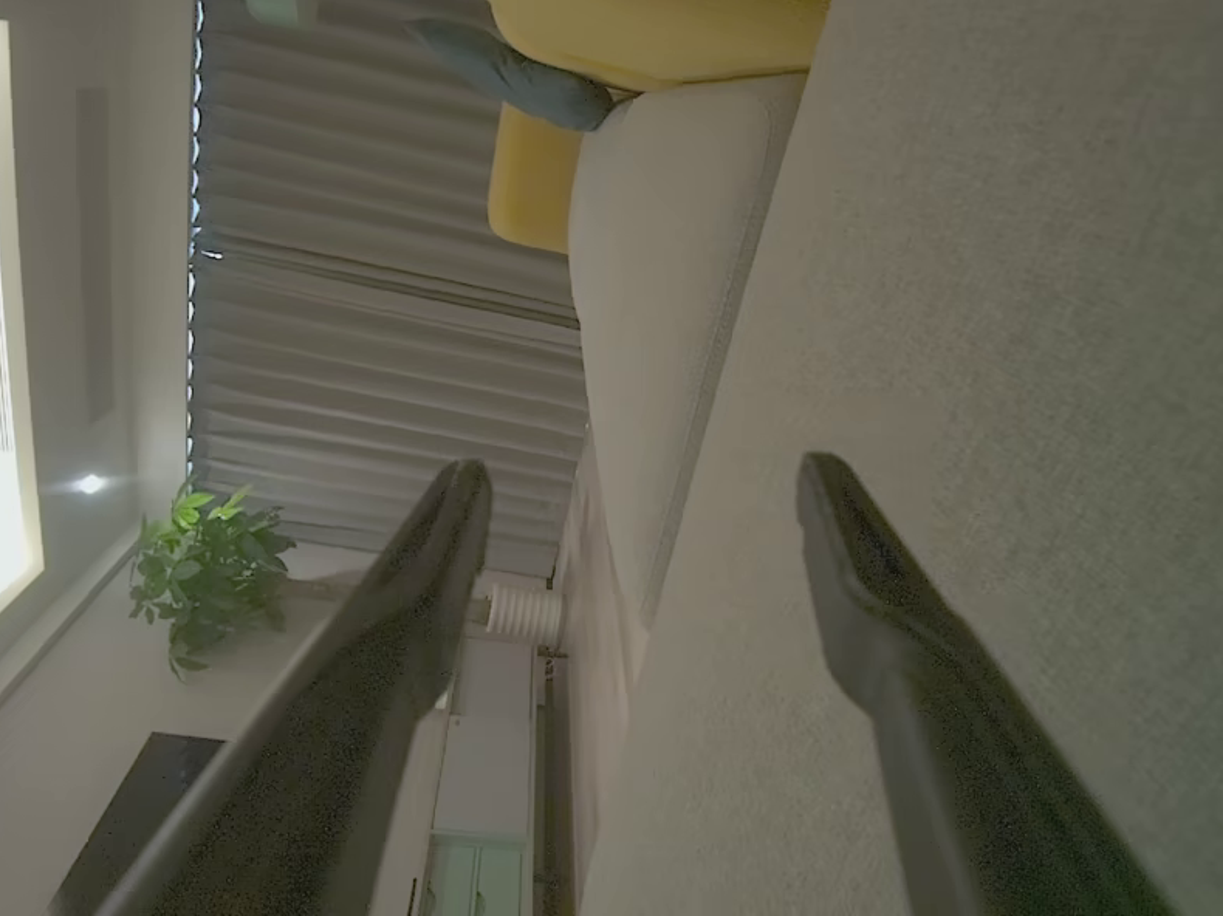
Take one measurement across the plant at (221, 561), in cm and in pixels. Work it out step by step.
Physical size ≈ 73.3 cm
Opposite edges: (131, 609), (277, 532)
Size in pixels = √((277 − 131)² + (609 − 532)²) = 165 px
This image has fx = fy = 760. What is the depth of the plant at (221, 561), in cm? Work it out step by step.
Depth = focal length × physical size / size in pixels = 760 × 73.3 / 165 = 337.6 cm
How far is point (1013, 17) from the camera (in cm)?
21.7
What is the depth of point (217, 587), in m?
3.400
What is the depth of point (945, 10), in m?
0.257
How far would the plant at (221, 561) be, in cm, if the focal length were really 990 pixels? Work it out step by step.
Depth = focal length × physical size / size in pixels = 990 × 73.3 / 165 = 439.8 cm
